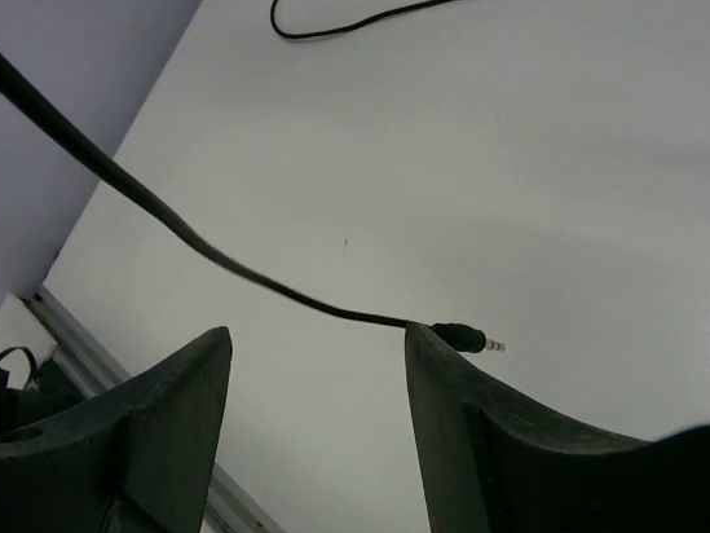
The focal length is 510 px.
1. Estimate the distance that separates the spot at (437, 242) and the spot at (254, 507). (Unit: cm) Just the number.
21.5
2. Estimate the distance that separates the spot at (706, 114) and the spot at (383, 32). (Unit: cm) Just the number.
26.4
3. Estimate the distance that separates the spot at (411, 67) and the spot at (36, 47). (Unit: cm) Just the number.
49.1
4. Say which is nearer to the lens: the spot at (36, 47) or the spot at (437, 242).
spot at (437, 242)
